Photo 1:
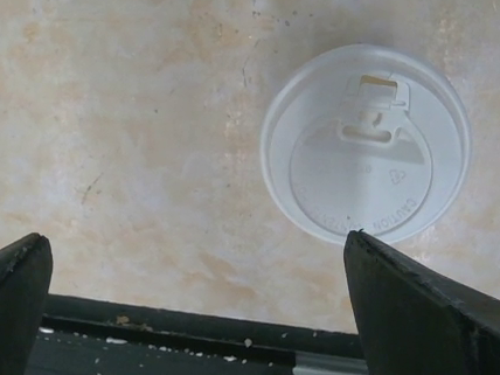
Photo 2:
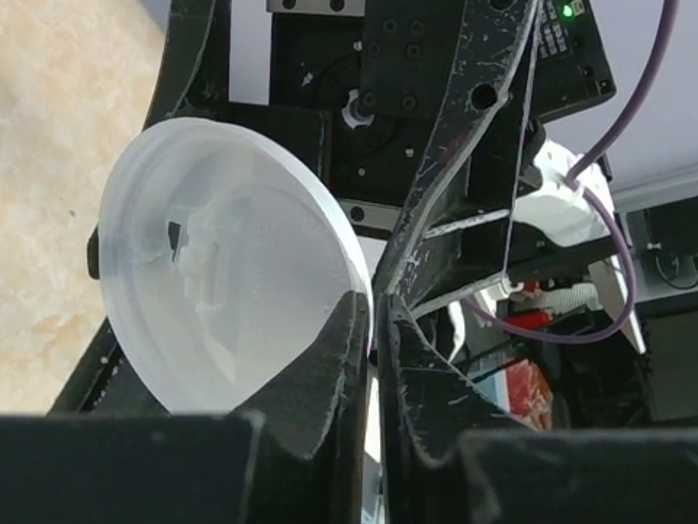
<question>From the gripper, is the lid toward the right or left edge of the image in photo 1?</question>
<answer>Right</answer>
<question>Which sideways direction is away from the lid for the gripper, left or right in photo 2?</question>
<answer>Right</answer>
